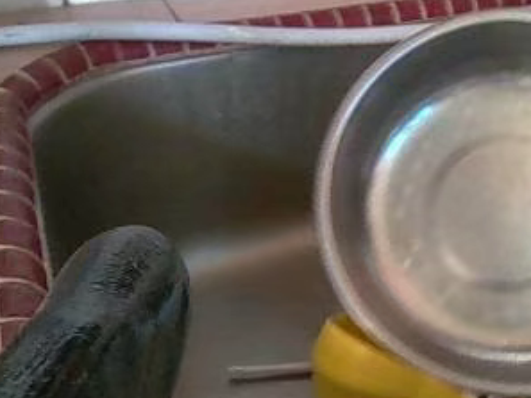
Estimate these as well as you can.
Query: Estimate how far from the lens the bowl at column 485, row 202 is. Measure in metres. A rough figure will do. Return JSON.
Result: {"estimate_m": 0.30}
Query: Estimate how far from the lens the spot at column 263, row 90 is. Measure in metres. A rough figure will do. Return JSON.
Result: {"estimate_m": 0.44}
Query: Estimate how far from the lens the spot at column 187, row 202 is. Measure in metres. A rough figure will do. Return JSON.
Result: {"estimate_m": 0.45}
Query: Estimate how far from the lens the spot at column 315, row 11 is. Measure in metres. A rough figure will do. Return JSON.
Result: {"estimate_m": 0.46}
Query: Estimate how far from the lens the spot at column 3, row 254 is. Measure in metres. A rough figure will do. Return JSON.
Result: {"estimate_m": 0.25}
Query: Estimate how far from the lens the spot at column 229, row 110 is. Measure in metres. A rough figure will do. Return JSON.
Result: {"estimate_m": 0.44}
